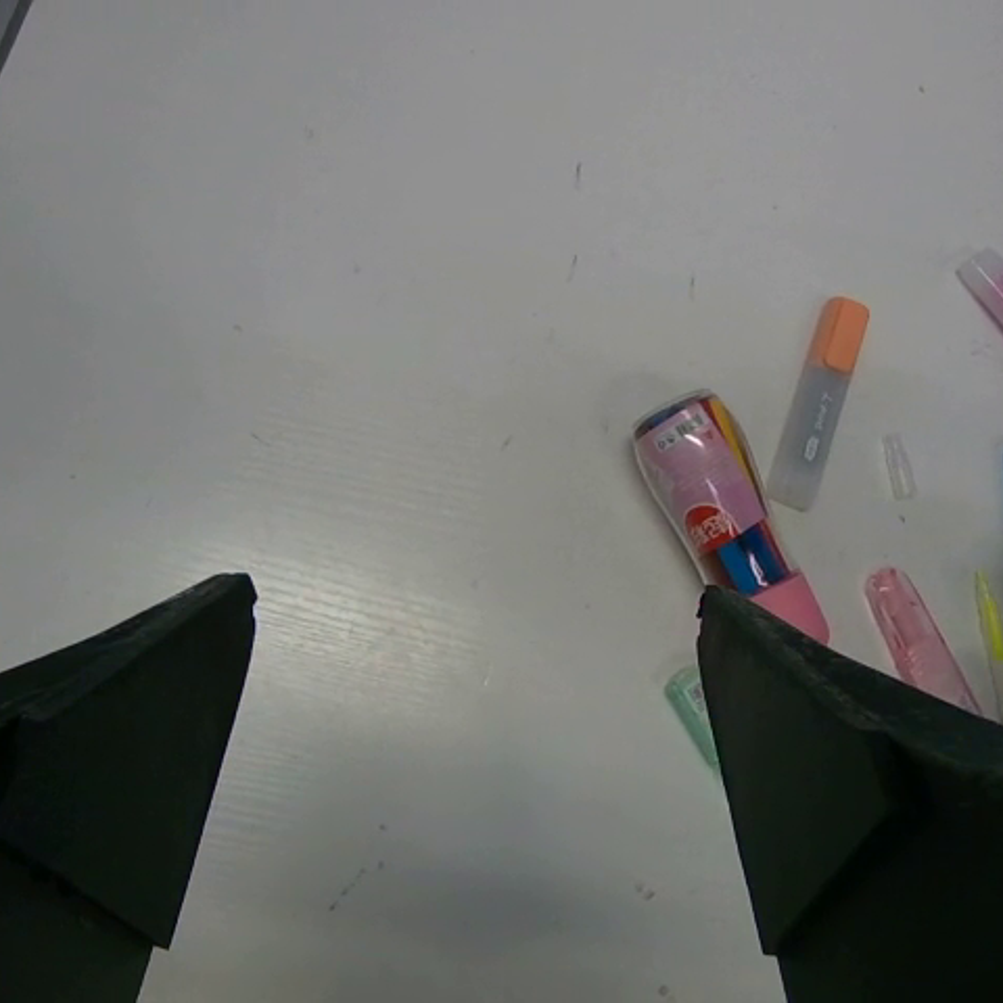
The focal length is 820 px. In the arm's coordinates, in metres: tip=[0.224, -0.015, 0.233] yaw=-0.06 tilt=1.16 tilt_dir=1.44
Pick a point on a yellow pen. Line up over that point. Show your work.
Yellow pen: pixel (989, 615)
Where the gripper would land: (416, 680)
Offset right in the image ≈ 0.284 m
Offset up in the image ≈ 0.035 m
Image right, in the arm's axes = (cos(yaw), sin(yaw)) = (cos(-0.06), sin(-0.06)) = (0.998, -0.060)
Image up, in the arm's axes = (-sin(yaw), cos(yaw)) = (0.060, 0.998)
Move = offset right * image right + offset up * image up = 0.284 * (0.998, -0.060) + 0.035 * (0.060, 0.998) = (0.286, 0.018) m
New position = tip + move = (0.224, -0.015) + (0.286, 0.018) = (0.510, 0.003) m
Distance to move = sqrt(0.286^2 + 0.018^2) = 0.287 m
Lined up already (within 0.02 m)? 0.287 >= 0.02, so no
